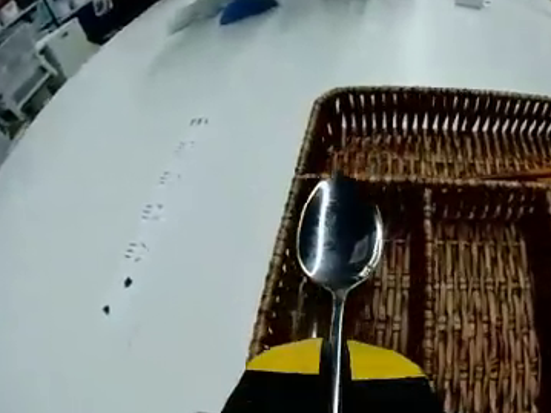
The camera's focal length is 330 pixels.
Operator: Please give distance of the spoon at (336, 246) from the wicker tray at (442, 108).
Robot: 176 millimeters
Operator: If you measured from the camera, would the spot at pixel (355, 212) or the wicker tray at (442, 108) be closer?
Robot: the spot at pixel (355, 212)
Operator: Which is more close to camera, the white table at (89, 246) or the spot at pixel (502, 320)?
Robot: the spot at pixel (502, 320)
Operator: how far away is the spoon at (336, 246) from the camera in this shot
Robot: 138 millimeters
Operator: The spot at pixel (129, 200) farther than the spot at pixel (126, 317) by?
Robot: 83 millimeters
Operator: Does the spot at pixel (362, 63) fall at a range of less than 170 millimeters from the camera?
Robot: no
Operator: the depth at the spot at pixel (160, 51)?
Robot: 577 millimeters
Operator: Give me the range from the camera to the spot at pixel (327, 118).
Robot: 261 millimeters
